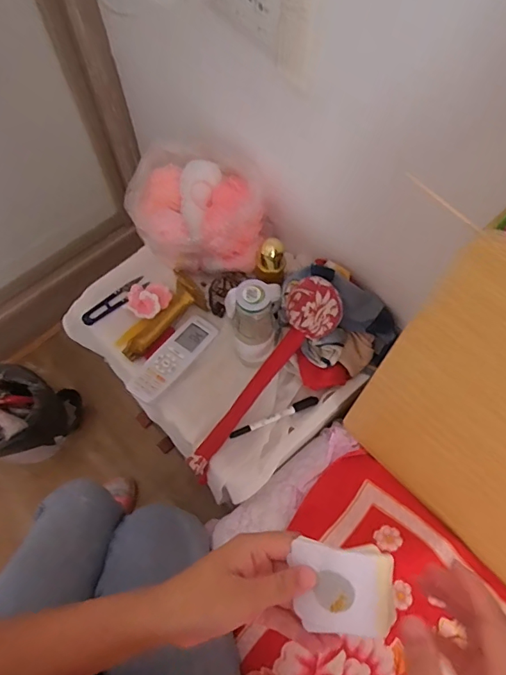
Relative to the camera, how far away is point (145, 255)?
2.634 ft

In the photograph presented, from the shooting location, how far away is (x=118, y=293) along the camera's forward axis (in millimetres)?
794

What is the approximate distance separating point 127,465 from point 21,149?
2.449ft

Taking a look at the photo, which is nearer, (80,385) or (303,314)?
(303,314)

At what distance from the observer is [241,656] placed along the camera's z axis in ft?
1.79

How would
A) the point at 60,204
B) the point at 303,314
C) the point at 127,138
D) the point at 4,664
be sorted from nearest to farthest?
1. the point at 4,664
2. the point at 303,314
3. the point at 127,138
4. the point at 60,204

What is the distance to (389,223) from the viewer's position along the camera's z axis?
68.5 cm

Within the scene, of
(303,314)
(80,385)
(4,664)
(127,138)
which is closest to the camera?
(4,664)

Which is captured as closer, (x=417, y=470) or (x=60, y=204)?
(x=417, y=470)

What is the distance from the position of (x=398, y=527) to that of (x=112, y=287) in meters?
0.58

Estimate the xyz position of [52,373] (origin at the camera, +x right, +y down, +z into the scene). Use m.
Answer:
(-0.552, 0.106, 1.311)

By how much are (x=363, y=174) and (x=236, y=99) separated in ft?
0.65

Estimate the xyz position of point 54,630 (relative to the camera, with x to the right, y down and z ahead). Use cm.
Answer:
(-13.5, 20.0, 30.3)

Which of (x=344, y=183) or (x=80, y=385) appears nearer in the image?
(x=344, y=183)

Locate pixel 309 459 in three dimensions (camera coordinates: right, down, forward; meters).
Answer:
(0.086, 0.189, 0.691)

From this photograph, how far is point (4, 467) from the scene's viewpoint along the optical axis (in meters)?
1.14

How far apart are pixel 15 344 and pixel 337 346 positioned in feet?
2.89

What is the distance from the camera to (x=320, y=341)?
26.41 inches

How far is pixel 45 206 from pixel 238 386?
76.2 centimetres

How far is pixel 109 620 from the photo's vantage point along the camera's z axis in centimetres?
29.5

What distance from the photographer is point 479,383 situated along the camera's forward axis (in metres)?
0.41

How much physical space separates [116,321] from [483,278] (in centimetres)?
57.2

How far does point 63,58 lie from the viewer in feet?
2.95
